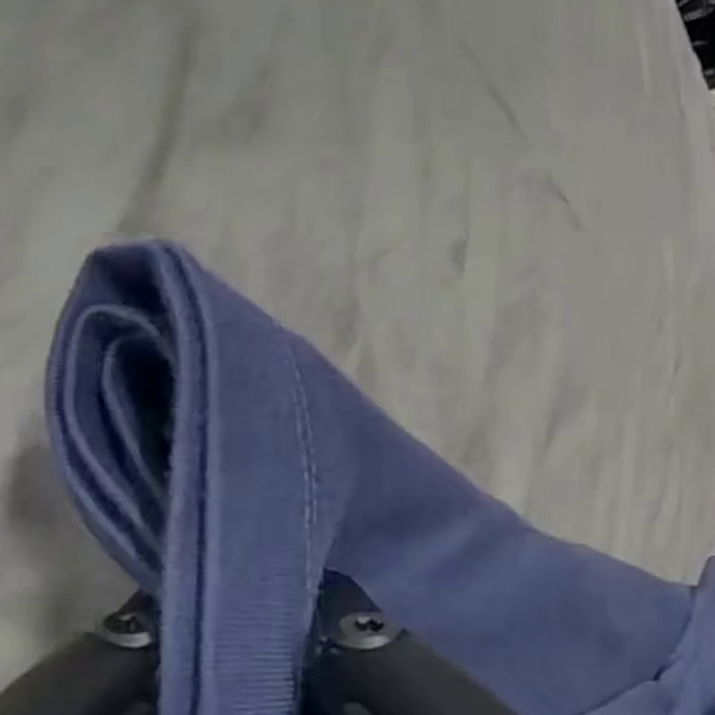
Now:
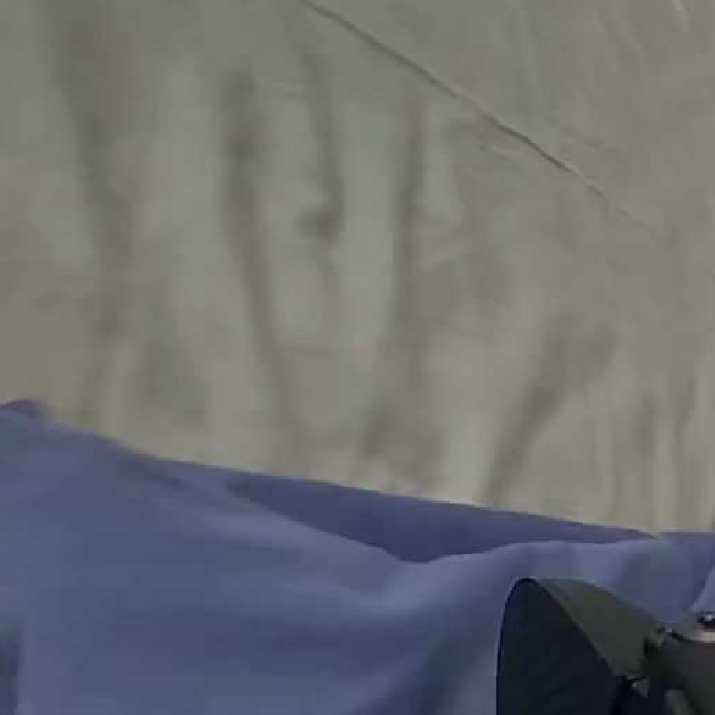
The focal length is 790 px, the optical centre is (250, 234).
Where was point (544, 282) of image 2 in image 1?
[561, 327]
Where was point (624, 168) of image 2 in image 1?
[607, 230]
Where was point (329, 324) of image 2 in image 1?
[459, 347]
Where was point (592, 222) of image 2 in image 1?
[588, 278]
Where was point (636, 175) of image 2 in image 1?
[613, 238]
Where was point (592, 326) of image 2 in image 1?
[580, 370]
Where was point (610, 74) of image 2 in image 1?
[607, 140]
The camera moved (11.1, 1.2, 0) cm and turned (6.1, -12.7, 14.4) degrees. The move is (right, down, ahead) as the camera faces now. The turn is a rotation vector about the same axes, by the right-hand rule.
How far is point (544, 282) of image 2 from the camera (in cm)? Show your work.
In image 1: (561, 327)
Lens distortion: too large to triangulate
Depth ~ 30.9 cm
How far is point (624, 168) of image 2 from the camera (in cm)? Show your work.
In image 1: (607, 230)
Lens distortion: too large to triangulate
Depth ~ 40.4 cm
